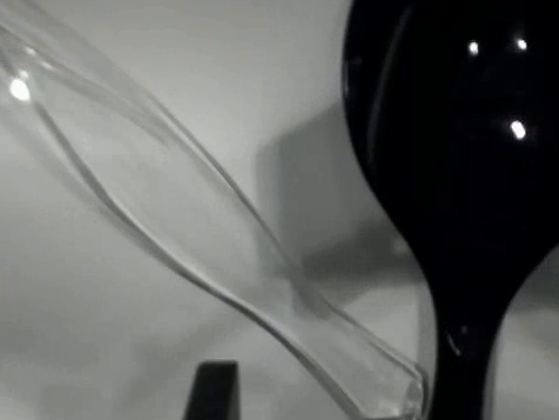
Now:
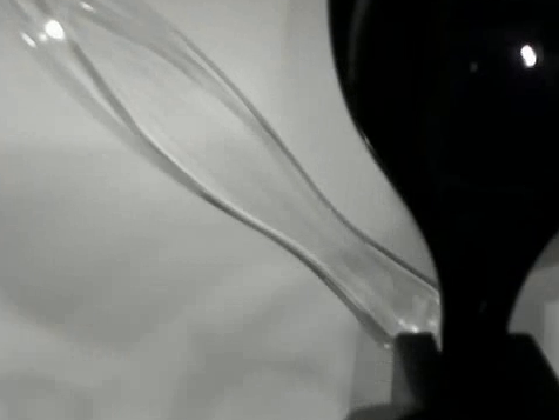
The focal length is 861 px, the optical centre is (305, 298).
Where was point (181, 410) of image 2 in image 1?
out of view
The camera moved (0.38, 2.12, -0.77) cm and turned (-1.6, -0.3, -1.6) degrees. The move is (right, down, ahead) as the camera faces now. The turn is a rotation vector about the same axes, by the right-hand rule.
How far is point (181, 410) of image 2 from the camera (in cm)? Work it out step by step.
Same point in image 1: out of view, so can't triangulate
Estimated depth: about 23.9 cm
